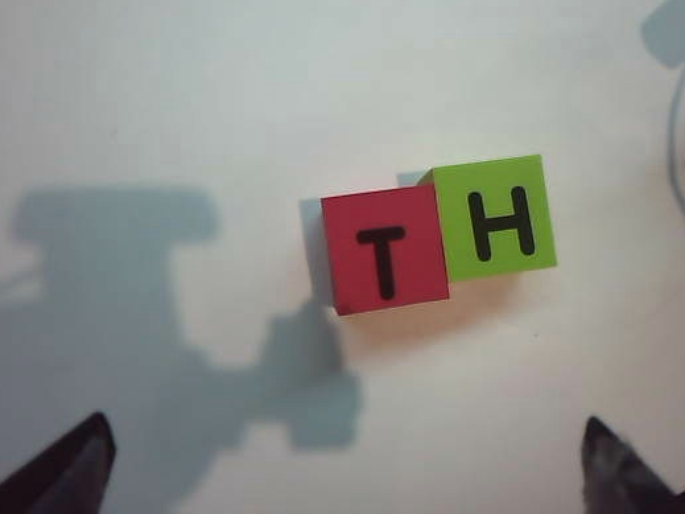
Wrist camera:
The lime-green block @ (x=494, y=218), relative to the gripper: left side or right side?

right

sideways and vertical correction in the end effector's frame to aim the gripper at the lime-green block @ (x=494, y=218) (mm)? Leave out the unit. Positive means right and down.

(48, 57)

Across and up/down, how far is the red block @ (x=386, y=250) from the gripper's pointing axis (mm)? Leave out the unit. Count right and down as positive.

(1, 63)

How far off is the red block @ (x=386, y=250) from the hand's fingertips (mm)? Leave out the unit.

160

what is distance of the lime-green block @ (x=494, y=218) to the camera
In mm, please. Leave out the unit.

265

